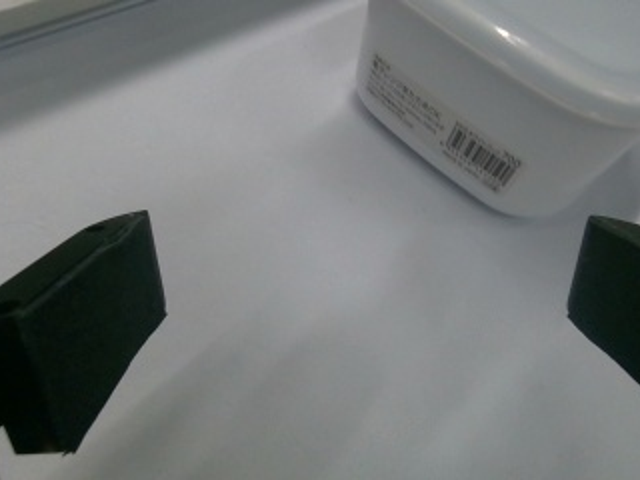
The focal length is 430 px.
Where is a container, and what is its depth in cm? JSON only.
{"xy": [521, 87], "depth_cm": 12.3}
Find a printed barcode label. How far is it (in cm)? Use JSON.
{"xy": [491, 165], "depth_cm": 15.0}
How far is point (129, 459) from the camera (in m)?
0.11
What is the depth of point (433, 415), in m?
0.12
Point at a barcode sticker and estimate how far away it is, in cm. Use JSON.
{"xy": [425, 115], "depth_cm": 15.7}
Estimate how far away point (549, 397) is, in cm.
13.1
